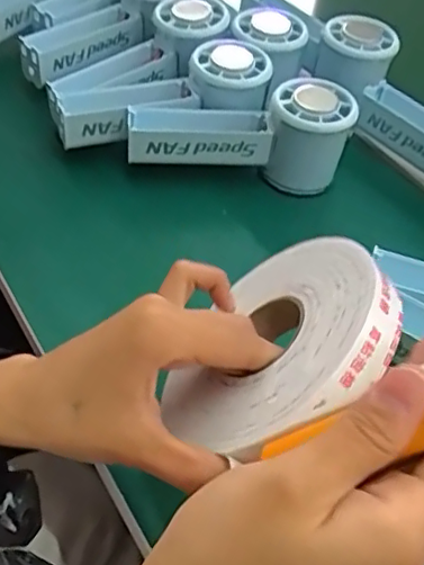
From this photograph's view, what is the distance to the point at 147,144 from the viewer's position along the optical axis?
0.438 m

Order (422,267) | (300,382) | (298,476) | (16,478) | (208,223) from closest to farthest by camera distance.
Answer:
(298,476), (300,382), (16,478), (422,267), (208,223)

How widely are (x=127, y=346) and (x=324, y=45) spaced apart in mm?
342

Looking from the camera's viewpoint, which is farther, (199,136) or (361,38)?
(361,38)

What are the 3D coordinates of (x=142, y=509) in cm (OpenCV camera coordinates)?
(-3.3, 10.8, 29.6)

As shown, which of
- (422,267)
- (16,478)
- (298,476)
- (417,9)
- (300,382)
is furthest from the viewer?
(417,9)

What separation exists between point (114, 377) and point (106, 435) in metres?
0.023

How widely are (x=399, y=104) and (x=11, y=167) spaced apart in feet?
0.937

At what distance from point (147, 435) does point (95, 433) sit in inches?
0.86

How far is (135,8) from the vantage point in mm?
524

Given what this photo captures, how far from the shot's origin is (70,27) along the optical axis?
0.526 m

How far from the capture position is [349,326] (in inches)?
9.57

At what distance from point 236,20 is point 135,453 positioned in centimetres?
36.8

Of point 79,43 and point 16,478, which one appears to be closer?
point 16,478

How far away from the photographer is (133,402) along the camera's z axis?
24.7 cm

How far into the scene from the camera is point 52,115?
489 mm

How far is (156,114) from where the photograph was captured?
44.2 cm

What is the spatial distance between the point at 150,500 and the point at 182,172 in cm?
24.0

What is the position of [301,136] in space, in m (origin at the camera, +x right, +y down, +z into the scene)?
(0.058, -0.094, 0.431)

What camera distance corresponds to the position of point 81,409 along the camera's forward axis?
24.8 cm

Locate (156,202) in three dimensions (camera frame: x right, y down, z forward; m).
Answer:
(-0.038, -0.055, 0.448)

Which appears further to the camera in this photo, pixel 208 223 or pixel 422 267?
pixel 208 223

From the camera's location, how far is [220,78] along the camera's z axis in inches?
17.87
